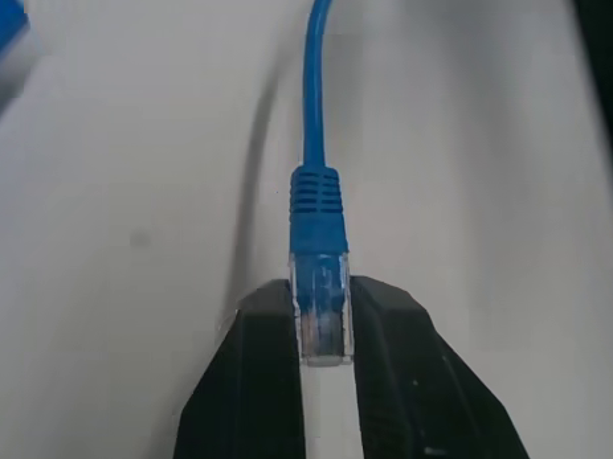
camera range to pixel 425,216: 0.18 m
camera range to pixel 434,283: 0.16 m
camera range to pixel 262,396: 0.07 m
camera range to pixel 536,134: 0.22 m
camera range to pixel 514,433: 0.06 m
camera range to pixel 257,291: 0.09 m
